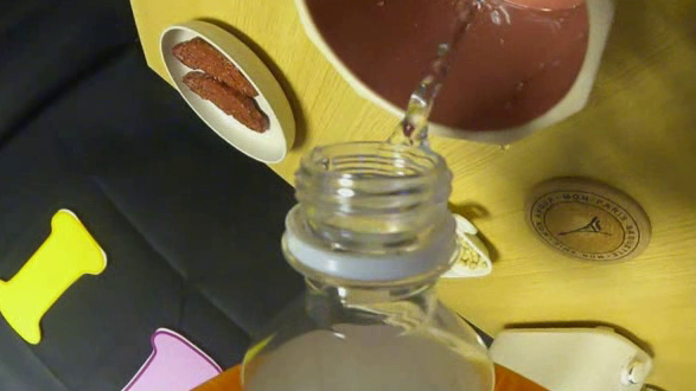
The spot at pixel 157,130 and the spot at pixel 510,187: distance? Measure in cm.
67.0 cm
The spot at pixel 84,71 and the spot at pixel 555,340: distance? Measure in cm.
104.8 cm
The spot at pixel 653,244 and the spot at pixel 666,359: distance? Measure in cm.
27.7 cm
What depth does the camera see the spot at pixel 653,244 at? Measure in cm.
Roughly 22.5 cm.
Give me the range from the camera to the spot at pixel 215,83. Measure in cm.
Maybe 43.9 cm.
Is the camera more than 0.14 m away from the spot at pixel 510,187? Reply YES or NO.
YES.
